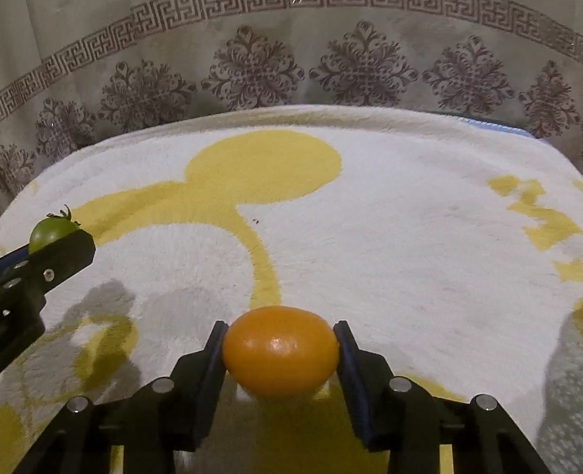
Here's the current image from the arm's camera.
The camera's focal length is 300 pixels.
camera-to-pixel <116, 145> distance: 0.337 m
camera-to-pixel <140, 196> distance: 0.246 m
camera-to-pixel <522, 358> distance: 0.115 m
camera-to-pixel <163, 202> distance: 0.238 m
camera-to-pixel <317, 418> distance: 0.118 m
camera-to-pixel <335, 166> distance: 0.254 m
pixel <116, 145> → pixel <335, 166> length: 0.291 m
real distance pixel <163, 202> to pixel <193, 455>: 0.198 m
